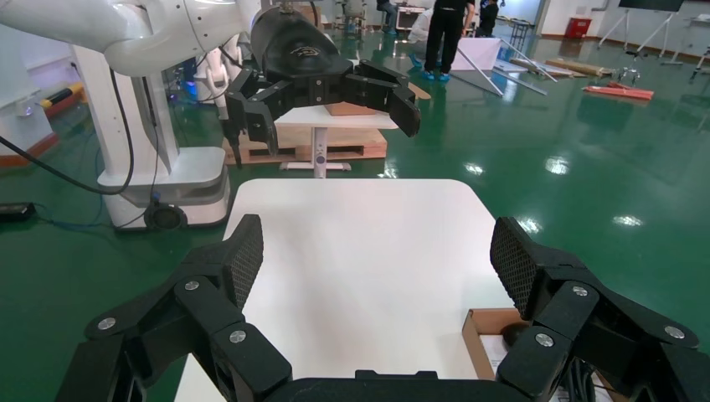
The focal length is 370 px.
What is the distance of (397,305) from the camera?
1.944 ft

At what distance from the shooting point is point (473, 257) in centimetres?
68.5

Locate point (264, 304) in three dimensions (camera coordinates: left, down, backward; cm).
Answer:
(15.3, 16.4, -60.2)

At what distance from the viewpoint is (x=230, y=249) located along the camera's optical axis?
118 mm

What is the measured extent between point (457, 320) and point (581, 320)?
513 mm

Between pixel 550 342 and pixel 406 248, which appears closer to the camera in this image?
pixel 550 342

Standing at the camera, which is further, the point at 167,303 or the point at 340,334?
the point at 340,334

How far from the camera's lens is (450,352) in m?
0.522

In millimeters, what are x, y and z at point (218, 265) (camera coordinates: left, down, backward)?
(42, 18, -111)

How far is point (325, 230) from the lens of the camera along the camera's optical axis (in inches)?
29.95

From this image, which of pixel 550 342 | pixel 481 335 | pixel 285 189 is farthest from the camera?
pixel 285 189

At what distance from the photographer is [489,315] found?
1.698 feet

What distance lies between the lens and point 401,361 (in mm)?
510

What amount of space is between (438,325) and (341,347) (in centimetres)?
15.2

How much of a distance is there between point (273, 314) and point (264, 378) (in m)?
0.545

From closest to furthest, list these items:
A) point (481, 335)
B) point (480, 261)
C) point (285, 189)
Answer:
point (481, 335) → point (480, 261) → point (285, 189)

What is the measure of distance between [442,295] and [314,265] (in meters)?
0.233

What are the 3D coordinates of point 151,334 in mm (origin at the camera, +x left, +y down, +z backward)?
(51, 32, -91)

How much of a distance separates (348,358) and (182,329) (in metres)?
0.460

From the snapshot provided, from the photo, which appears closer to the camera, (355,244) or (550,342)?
(550,342)

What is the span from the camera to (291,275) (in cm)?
65.3

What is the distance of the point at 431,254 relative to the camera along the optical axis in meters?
0.693

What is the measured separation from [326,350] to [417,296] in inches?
6.96
